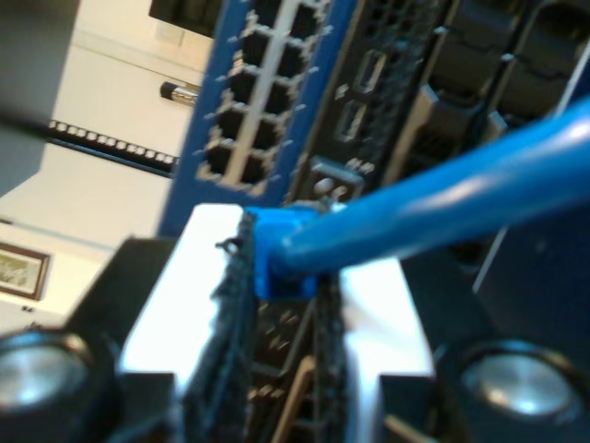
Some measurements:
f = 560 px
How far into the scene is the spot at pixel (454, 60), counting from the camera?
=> 8.8 inches.
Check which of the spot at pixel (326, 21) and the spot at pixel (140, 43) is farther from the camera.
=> The spot at pixel (140, 43).
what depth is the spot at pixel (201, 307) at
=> 2.9 inches.
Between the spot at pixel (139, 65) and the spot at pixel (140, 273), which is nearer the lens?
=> The spot at pixel (140, 273).
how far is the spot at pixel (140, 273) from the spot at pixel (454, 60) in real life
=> 7.0 inches.
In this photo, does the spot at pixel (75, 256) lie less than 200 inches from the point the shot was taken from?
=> Yes.
